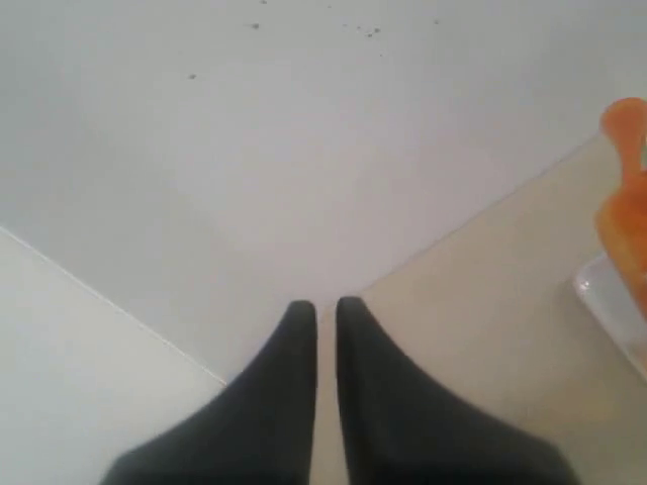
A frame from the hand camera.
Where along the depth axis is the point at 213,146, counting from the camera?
Depth: 614 mm.
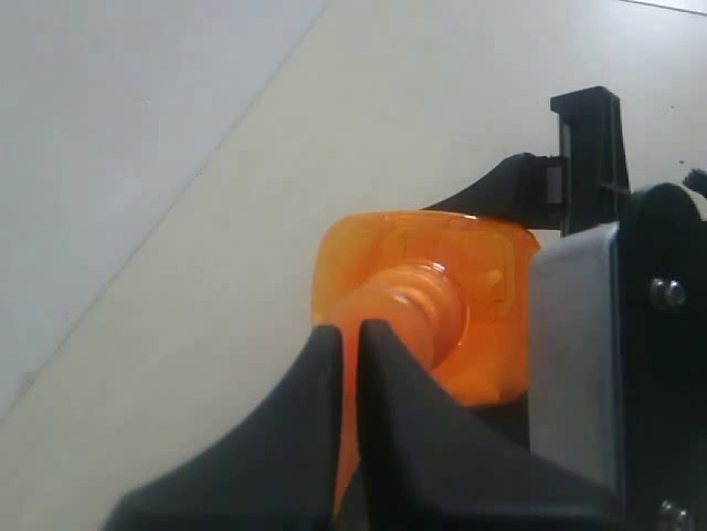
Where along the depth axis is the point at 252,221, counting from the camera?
Depth: 448 mm.
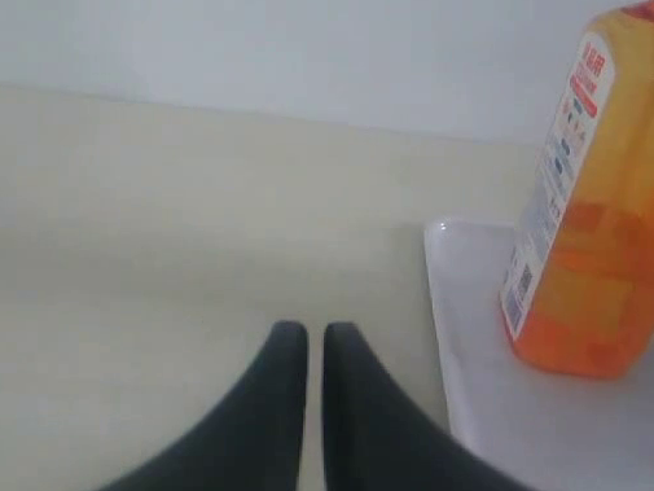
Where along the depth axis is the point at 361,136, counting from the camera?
Depth: 659 mm.
